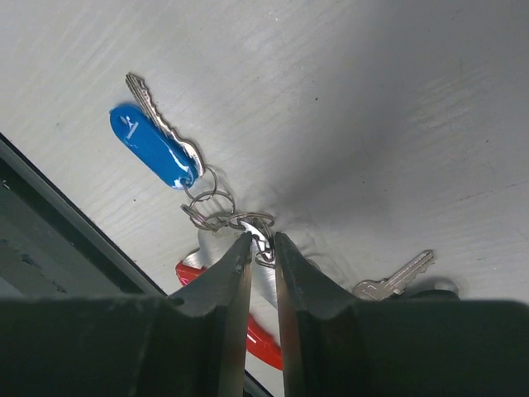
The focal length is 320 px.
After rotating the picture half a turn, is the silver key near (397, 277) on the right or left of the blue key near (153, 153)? left
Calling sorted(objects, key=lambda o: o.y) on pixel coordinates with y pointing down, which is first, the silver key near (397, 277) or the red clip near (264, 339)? the silver key
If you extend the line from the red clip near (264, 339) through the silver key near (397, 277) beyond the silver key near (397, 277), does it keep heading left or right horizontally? right
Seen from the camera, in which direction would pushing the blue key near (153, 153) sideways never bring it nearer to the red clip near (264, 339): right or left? left
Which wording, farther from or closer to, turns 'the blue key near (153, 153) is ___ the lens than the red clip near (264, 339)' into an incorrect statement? farther from
